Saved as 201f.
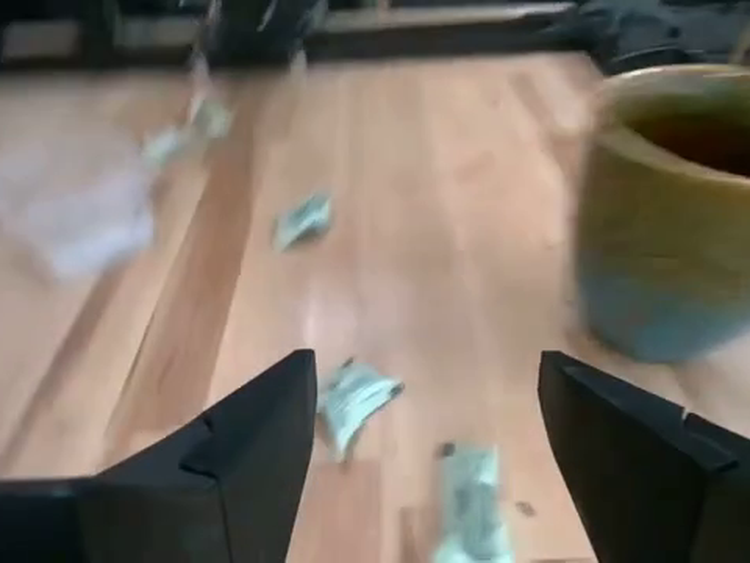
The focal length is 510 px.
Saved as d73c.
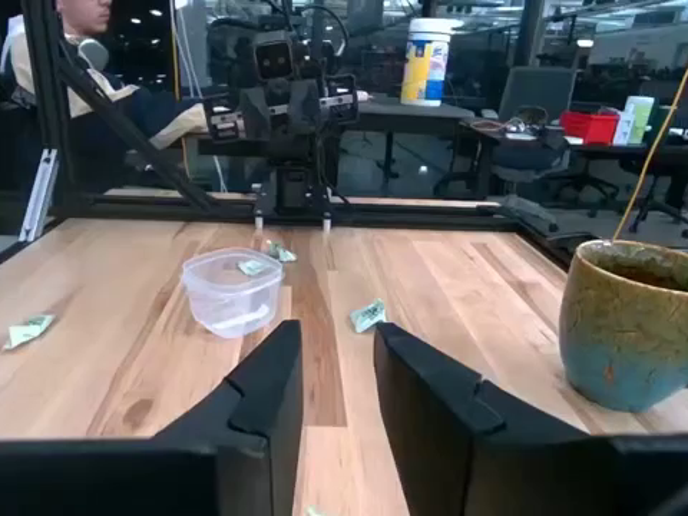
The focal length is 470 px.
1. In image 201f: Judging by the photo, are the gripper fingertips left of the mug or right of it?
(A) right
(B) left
(B) left
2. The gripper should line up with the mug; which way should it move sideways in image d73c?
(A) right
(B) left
(A) right
